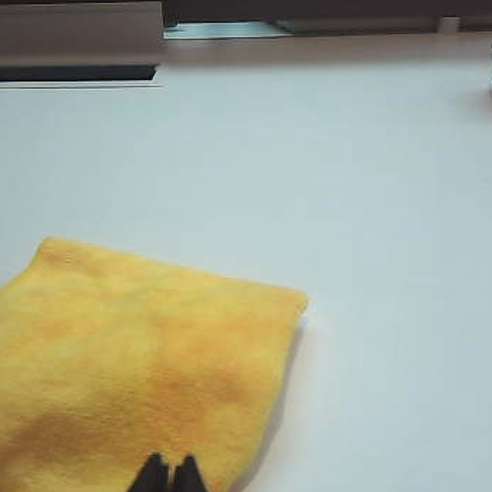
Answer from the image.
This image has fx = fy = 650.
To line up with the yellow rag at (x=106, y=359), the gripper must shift left.
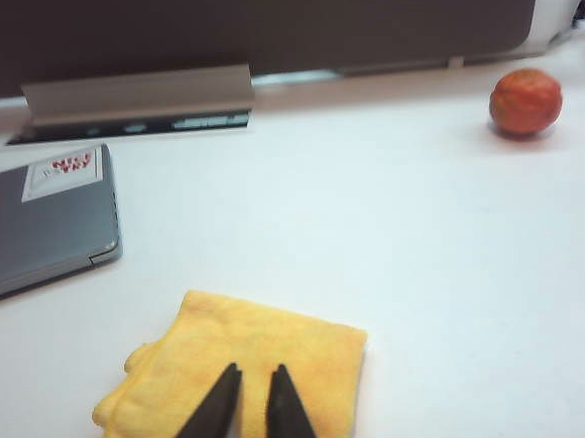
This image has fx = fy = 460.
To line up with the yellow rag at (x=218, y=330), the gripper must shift left.
